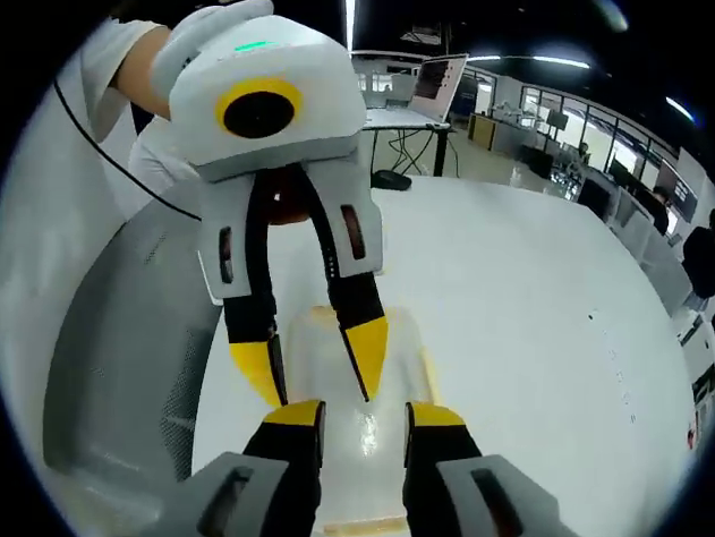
1. How far back from the lens is the spot at (x=486, y=112)? [centimeters]
approximately 395.9 centimeters
2. Could you estimate how far the spot at (x=437, y=212) is from the camera? [centimeters]
approximately 46.3 centimeters
3. Let me know whether the spot at (x=221, y=220) is farther from the camera than 20 centimeters. Write 1 for yes and 0 for no.
0
4. Along the viewing direction, how far away is the spot at (x=547, y=170)? [centimeters]
approximately 319.2 centimeters
